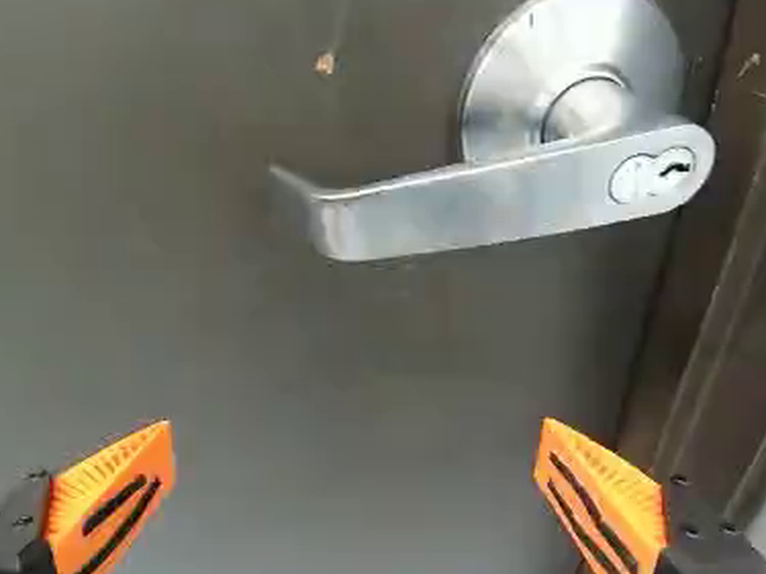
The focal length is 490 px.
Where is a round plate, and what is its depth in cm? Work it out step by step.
Location: (579, 31)
Edge pixels: (464, 93), (673, 31)
Apparent size = √((673 − 464)² + (93 − 31)²) = 218 px
Actual size ≈ 7.8 cm
Distance = focal length × actual size / apparent size = 490 × 7.8 / 218 = 17.5 cm
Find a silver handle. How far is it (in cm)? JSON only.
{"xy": [575, 144], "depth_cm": 14.1}
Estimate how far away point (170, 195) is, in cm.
20.1
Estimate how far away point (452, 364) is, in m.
0.261
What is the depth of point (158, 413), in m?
0.264
